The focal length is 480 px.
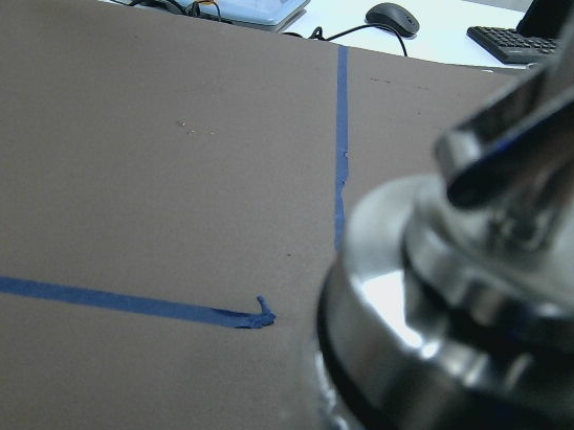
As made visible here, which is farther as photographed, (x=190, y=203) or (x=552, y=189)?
(x=190, y=203)

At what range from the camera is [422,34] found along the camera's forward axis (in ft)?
3.04

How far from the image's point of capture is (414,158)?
39.9 centimetres

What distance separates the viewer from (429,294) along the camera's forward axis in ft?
0.55

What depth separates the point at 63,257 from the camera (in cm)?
27.0

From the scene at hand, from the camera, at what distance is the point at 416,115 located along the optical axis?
0.46 metres

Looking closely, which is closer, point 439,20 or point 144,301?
point 144,301

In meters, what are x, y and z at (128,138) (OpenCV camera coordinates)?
(-0.118, -0.057, 0.361)

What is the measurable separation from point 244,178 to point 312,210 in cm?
5.6

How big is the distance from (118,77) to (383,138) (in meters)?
0.24

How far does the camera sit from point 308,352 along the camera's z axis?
0.25 meters

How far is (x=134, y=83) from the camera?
423 millimetres

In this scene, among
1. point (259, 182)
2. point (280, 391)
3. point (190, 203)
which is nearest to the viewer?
point (280, 391)

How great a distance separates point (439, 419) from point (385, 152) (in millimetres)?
281

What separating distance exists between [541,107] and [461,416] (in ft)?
0.31

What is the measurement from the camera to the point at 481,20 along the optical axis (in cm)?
105.1

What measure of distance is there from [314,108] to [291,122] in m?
0.04

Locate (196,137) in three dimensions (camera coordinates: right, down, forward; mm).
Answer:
(-70, -60, 376)

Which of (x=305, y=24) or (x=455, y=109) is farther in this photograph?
(x=305, y=24)

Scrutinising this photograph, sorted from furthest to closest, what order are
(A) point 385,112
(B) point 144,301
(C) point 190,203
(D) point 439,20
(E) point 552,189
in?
(D) point 439,20 > (A) point 385,112 > (C) point 190,203 > (B) point 144,301 > (E) point 552,189

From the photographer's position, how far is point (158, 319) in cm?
25.0

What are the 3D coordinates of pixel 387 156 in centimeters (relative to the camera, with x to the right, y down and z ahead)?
(8.3, -4.8, 39.7)

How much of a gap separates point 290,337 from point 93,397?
0.10 metres
